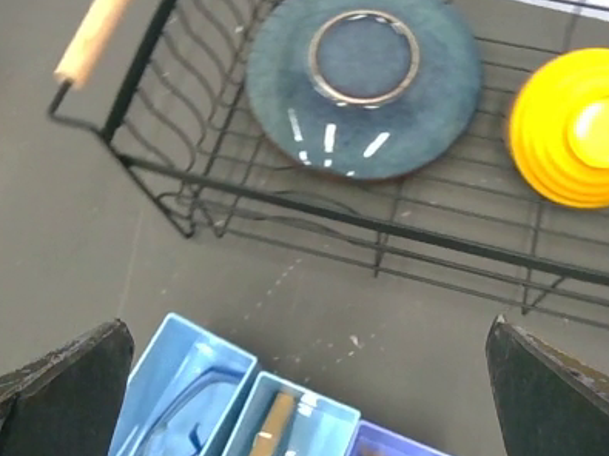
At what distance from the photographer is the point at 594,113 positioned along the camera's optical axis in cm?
43.8

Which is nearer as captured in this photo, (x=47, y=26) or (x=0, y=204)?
(x=0, y=204)

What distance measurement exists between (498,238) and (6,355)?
0.43 metres

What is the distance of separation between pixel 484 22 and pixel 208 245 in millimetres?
346

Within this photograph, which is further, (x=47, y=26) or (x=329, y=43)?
(x=47, y=26)

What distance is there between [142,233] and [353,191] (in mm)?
192

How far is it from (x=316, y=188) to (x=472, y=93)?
0.16 meters

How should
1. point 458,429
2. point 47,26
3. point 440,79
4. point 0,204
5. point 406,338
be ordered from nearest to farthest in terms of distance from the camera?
point 458,429, point 406,338, point 440,79, point 0,204, point 47,26

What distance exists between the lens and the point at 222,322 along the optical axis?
504 millimetres

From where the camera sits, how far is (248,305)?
19.97 inches

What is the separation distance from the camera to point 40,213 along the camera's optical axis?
22.12 inches

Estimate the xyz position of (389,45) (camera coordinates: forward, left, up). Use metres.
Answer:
(0.526, -0.074, 0.158)

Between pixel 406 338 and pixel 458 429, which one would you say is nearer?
pixel 458 429

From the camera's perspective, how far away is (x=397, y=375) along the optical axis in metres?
0.47

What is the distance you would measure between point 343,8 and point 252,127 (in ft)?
0.45

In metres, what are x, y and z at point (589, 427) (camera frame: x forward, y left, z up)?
(0.091, -0.044, -0.031)

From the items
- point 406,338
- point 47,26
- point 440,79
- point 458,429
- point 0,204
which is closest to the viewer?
point 458,429

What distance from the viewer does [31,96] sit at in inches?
24.40

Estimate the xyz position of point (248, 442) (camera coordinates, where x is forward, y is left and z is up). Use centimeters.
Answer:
(42.5, 3.9, -15.3)

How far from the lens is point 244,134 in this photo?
0.56 metres

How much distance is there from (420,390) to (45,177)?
1.290 feet

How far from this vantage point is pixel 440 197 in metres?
0.53

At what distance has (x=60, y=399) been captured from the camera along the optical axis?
0.11m
